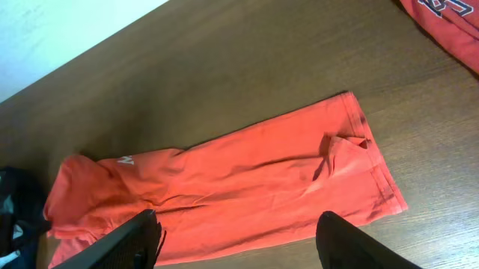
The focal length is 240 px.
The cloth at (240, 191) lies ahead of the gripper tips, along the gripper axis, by 0.28 m.
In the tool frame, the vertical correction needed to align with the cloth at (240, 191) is 0.21 m down.
